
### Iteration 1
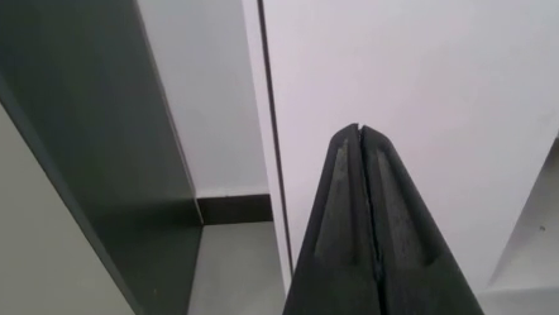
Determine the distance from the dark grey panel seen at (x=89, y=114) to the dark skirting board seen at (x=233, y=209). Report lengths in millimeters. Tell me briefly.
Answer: It comes to 393 millimeters.
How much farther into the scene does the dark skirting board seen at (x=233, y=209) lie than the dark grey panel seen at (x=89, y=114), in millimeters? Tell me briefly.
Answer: The dark skirting board seen at (x=233, y=209) sits 357 millimeters further back.
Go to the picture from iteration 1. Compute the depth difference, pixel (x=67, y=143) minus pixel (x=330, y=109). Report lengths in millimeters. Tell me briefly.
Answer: 70 millimeters more distance.
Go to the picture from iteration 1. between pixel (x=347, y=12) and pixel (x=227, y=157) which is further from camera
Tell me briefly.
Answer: Pixel (x=227, y=157) lies farther out.

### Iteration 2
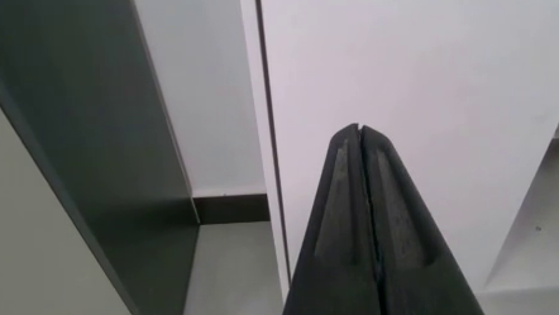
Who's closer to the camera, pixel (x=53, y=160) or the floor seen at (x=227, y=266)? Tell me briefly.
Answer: The closer one is pixel (x=53, y=160).
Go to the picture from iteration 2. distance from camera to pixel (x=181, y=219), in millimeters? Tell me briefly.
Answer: 683 millimeters or so.
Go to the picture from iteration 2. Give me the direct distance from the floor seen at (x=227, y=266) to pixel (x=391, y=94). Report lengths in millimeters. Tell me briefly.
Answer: I'd say 513 millimeters.
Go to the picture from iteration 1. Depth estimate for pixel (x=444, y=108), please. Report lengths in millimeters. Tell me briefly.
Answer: Close to 313 millimeters.
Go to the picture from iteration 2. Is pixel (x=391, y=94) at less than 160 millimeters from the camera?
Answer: No
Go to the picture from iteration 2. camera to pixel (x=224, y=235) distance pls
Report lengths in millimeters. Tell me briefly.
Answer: Depth: 769 millimeters.
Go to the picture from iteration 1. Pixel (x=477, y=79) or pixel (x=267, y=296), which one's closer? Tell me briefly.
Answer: That would be pixel (x=477, y=79).
